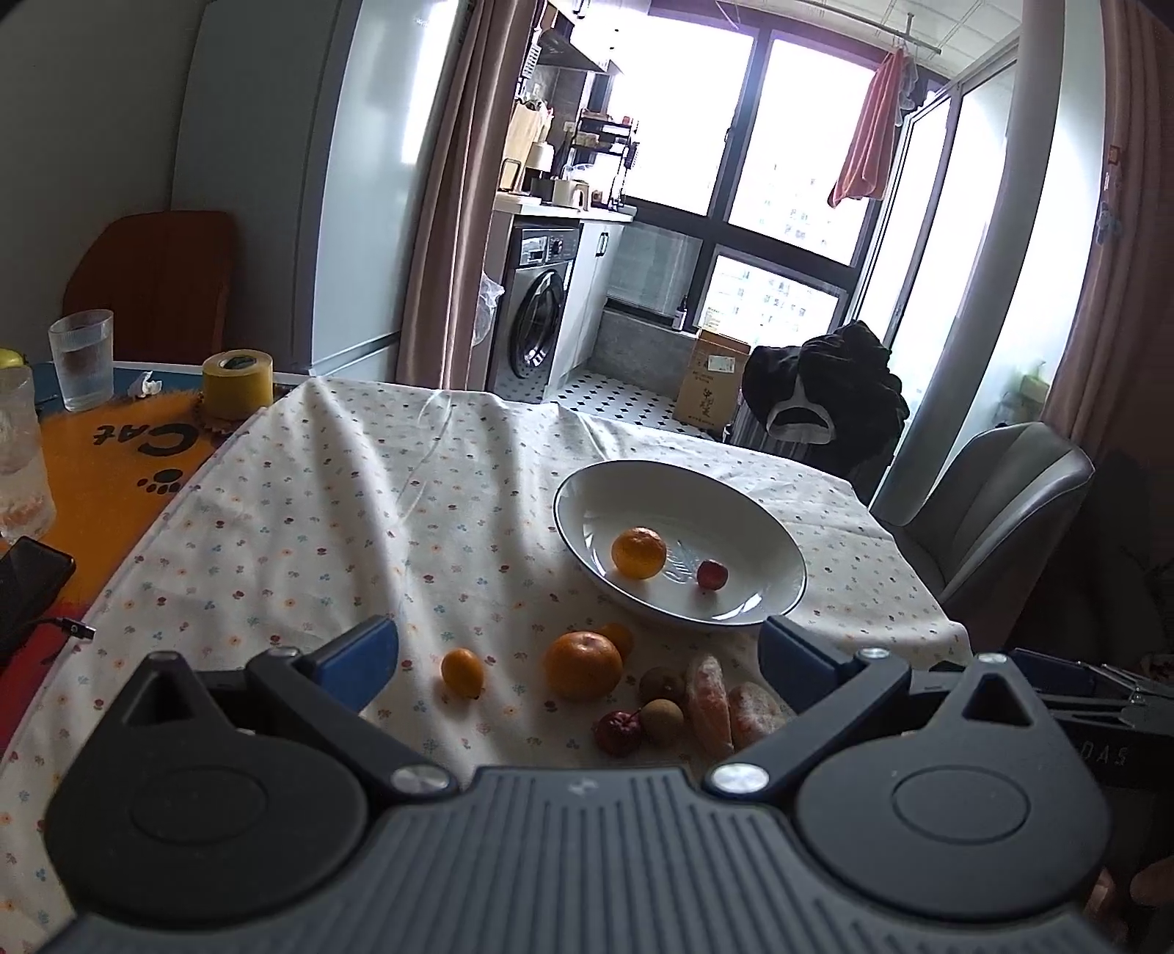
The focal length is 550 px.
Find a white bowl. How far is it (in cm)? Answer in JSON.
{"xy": [703, 518], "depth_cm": 48.5}
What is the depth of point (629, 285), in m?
2.91
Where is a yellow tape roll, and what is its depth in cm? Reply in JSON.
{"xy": [238, 379], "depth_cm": 45.9}
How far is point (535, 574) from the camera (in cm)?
38.9
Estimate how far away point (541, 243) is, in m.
1.77
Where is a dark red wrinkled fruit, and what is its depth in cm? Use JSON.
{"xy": [617, 733], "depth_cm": 27.4}
